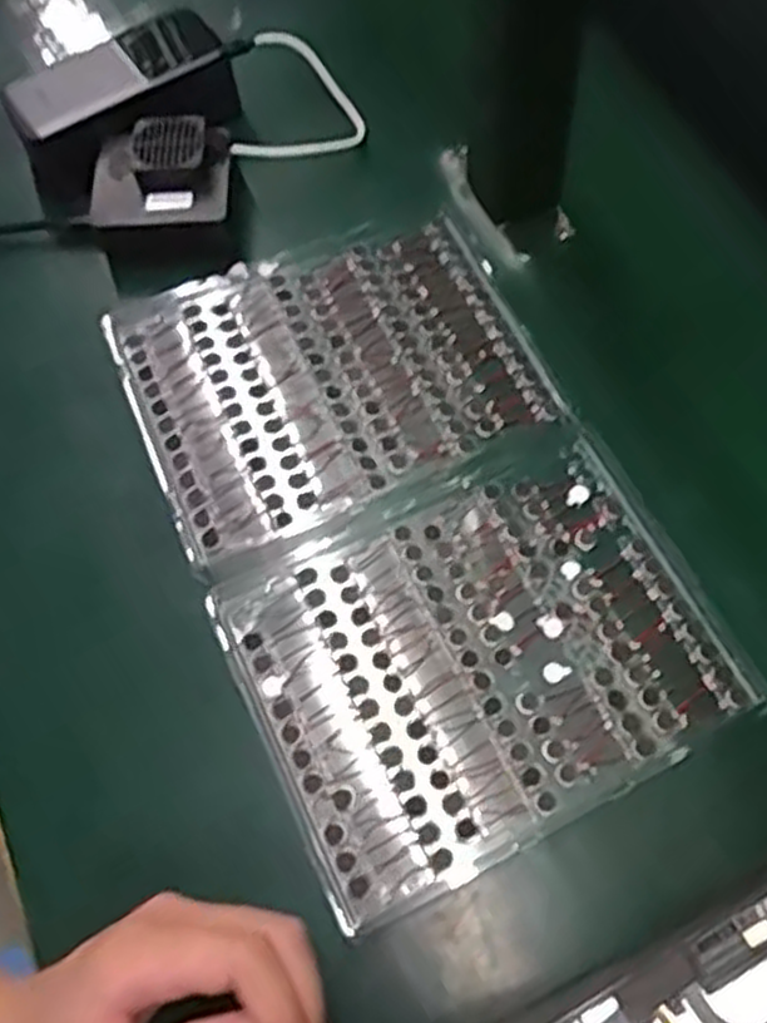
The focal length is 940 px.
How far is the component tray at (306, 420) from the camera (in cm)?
50.8
